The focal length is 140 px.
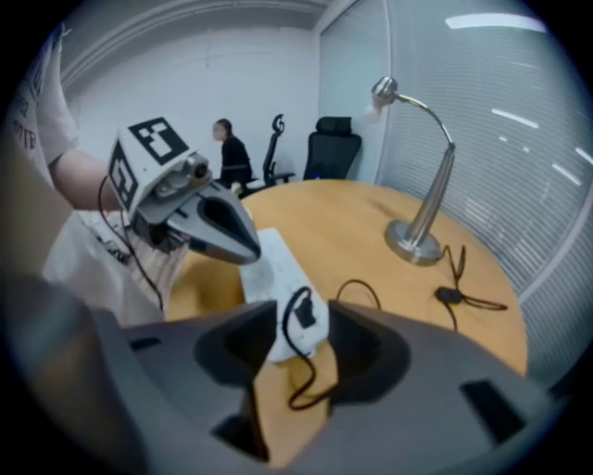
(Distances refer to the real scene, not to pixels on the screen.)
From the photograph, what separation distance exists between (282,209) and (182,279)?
320 millimetres

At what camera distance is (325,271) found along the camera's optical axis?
0.242 metres

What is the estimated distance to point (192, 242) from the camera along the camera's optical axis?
12.2cm

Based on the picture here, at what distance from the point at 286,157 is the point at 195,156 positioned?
201.1 cm

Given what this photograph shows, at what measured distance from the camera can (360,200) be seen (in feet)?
1.694

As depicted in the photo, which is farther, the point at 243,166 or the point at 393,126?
the point at 243,166

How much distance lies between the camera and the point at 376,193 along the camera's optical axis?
601 millimetres

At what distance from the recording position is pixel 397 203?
524 mm

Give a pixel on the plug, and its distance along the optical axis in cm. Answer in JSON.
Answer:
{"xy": [302, 313], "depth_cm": 14.7}

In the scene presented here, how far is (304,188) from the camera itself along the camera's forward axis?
1.975 feet

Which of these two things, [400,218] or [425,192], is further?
[425,192]

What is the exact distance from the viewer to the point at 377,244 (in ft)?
1.008

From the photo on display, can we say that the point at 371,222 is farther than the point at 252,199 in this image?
No

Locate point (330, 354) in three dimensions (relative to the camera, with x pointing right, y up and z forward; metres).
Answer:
(0.037, -0.152, 0.139)

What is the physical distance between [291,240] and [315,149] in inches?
48.82

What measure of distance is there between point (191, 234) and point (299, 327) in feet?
0.503

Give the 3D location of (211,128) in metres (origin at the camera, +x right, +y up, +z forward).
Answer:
(-1.121, 1.320, 1.343)

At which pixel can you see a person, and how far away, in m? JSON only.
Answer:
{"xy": [232, 153], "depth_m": 1.159}

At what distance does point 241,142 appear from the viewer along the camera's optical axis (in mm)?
1214
